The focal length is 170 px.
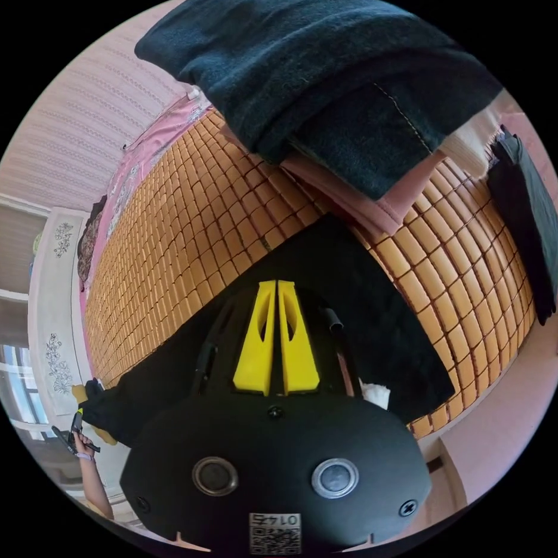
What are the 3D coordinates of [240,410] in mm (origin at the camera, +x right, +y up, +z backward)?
(-12, -42, -43)

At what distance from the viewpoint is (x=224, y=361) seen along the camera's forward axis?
6.4cm

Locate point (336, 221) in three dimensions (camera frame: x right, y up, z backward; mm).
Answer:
(58, 57, -156)

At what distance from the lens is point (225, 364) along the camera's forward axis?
6.3 cm

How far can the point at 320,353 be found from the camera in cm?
6.9

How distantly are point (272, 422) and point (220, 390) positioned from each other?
24 mm

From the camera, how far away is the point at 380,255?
5.67 inches

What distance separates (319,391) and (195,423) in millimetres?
46

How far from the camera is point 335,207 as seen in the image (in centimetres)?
16.0

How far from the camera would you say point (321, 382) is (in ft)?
0.190

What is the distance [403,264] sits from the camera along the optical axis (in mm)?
137

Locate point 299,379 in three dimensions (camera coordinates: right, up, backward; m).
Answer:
(0.008, -0.040, -0.059)

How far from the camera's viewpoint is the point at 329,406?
4.4 centimetres

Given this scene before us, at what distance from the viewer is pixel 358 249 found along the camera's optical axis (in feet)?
0.484
